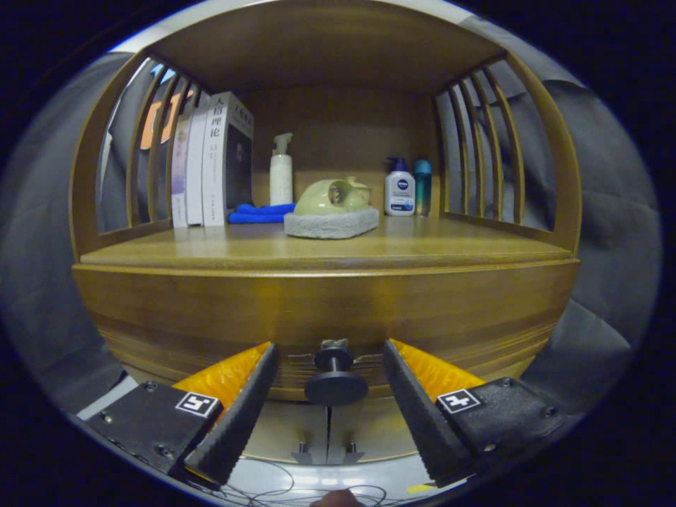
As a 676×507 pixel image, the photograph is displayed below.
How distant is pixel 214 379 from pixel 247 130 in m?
0.478

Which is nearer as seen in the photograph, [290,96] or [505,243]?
[505,243]

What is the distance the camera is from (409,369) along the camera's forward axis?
10.1 cm

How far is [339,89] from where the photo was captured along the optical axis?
1.275 feet

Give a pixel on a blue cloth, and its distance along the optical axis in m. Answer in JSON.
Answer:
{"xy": [262, 210], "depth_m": 0.330}

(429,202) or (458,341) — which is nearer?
(458,341)

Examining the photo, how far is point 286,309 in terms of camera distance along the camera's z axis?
0.130 metres

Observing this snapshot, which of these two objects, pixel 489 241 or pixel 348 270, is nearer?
pixel 348 270

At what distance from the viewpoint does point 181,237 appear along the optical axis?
0.210 m

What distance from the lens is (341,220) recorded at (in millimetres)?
188

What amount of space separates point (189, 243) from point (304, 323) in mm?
138

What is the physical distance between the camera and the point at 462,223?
13.61 inches

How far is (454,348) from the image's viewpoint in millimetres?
150

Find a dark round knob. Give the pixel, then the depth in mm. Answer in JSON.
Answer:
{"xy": [334, 380], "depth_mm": 103}

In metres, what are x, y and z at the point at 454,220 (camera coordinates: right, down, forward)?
(0.230, -0.076, 0.400)

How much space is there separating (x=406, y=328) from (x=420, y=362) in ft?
0.112

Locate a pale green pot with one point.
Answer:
(333, 196)

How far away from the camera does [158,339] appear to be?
0.427ft

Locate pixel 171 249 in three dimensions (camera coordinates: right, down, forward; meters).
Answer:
(-0.139, -0.004, 0.152)

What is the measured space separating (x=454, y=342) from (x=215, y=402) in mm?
166

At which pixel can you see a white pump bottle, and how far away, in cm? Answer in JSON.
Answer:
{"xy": [281, 172], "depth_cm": 39.8}

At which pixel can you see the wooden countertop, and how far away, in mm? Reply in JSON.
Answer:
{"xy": [436, 248], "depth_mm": 154}

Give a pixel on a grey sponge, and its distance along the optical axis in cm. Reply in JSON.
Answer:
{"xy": [331, 224], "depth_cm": 18.7}
